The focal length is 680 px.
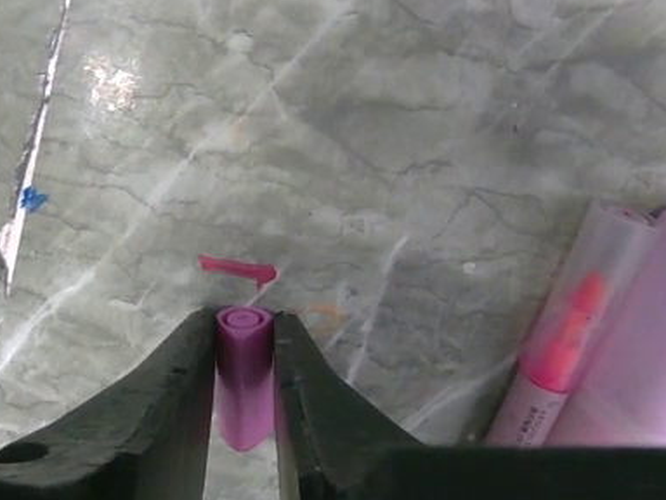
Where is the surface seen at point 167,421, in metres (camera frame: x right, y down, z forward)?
(-0.023, 0.023, 0.092)

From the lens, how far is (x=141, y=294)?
14.6 centimetres

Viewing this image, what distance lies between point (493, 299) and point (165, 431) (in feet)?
0.27

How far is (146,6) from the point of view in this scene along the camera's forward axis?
12.2 cm

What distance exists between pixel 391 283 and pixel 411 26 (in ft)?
0.17

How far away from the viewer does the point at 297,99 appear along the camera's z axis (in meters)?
0.13

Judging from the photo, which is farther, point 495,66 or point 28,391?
point 28,391

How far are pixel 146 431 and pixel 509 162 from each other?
0.288 feet

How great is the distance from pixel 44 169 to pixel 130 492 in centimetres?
8.3

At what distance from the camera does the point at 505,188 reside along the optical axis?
13.9 cm

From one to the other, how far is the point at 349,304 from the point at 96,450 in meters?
0.08

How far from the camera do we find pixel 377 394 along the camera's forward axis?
0.519ft

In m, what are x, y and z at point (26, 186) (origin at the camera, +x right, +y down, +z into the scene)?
(-0.063, -0.013, 0.135)

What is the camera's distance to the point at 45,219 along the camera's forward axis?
138mm

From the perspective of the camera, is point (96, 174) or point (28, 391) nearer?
point (96, 174)

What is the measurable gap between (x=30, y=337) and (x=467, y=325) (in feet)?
0.32

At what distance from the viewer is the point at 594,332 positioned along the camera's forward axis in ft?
0.47

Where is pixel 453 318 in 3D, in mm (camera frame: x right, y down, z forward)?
(26, 15, 150)

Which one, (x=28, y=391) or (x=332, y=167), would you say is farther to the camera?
(x=28, y=391)

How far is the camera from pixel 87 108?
0.423 ft

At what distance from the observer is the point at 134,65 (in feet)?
0.41
